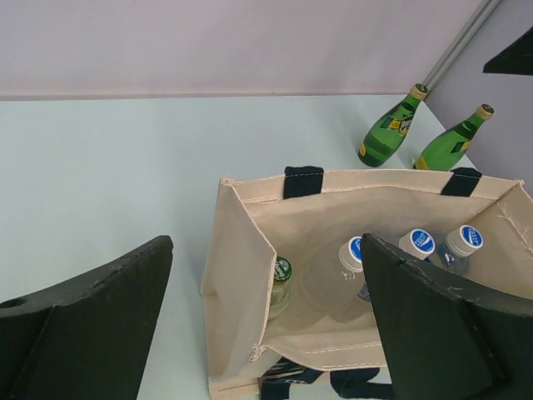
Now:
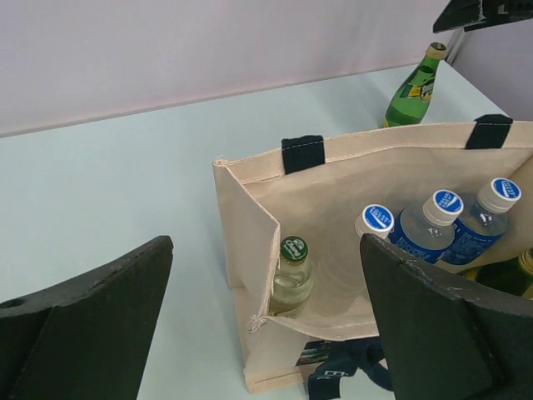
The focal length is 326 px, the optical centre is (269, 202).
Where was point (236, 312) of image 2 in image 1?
[204, 319]
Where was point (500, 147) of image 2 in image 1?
[468, 195]
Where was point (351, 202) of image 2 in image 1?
[333, 227]
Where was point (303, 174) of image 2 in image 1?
[299, 200]
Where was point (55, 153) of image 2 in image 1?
[23, 129]
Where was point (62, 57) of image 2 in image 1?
[46, 28]
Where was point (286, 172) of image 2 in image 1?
[284, 197]
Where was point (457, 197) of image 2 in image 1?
[430, 238]
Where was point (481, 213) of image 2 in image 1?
[446, 253]
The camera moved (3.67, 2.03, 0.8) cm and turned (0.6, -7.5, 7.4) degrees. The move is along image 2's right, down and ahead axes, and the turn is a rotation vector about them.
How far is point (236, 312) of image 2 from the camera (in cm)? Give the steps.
In image 1: (204, 319)
Lens distortion: small
Corrected for the turn = (204, 319) rotated by (-0.6, 7.5, -7.4) degrees = (263, 326)
Shift in x = 263 - 236 = 27 px
Pixels from centre = 263 - 269 = -6 px
Depth = (focal length * move right - pixels from centre * move ahead) / shift = (326 * 3.67 - (-6) * 0.8) / 27 = (1196.42 - (-4.8)) / 27 = 1201.22 / 27 = 44.5 cm
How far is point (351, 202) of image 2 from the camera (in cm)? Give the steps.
In image 1: (333, 227)
Lens distortion: small
Corrected for the turn = (333, 227) rotated by (-0.6, 7.5, -7.4) degrees = (382, 220)
Shift in x = 382 - 351 = 31 px
Pixels from centre = 382 - 269 = 113 px
Depth = (focal length * move right - pixels from centre * move ahead) / shift = (326 * 3.67 - 113 * 0.8) / 31 = (1196.42 - 90.4) / 31 = 1106.02 / 31 = 35.7 cm
